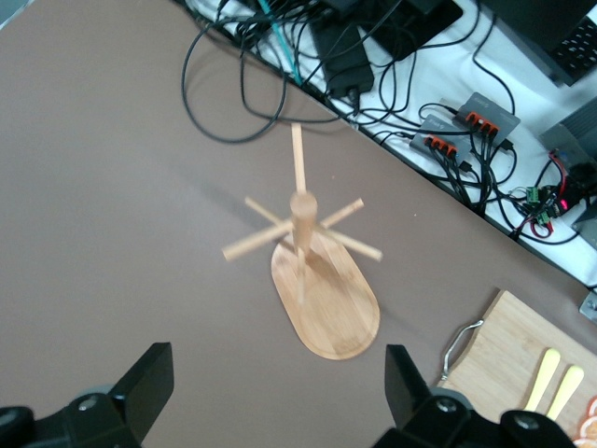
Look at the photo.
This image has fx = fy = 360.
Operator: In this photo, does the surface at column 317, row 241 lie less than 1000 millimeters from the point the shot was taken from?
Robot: yes
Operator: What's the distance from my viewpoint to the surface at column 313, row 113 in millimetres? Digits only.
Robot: 659
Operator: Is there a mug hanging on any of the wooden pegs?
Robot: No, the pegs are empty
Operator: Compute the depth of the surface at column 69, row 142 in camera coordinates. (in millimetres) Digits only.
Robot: 640
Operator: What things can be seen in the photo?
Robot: Wooden rack, cutting board, cables, electronics, gripper
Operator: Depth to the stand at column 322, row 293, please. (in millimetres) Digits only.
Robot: 583
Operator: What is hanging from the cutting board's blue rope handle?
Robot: The handle is metal, not blue rope, and nothing hangs from it
